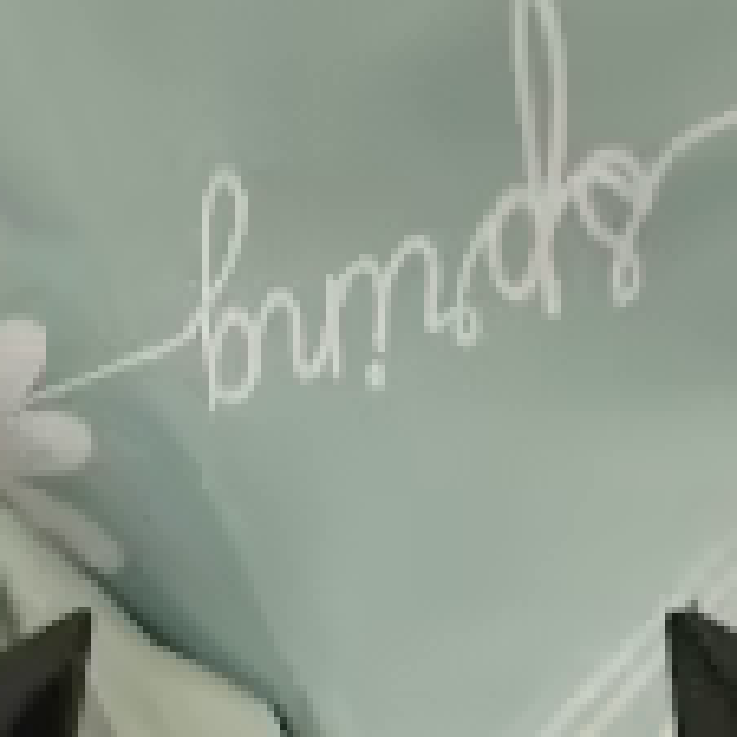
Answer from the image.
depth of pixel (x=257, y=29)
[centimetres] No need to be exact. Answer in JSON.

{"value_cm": 24}

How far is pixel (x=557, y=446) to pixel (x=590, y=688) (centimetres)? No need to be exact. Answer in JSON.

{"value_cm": 4}

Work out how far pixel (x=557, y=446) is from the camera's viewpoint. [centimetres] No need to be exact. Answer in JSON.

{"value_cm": 24}

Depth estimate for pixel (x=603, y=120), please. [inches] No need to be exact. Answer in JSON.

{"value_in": 8}

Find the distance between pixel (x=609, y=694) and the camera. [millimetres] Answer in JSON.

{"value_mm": 248}

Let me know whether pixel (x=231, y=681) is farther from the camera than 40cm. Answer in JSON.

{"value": false}

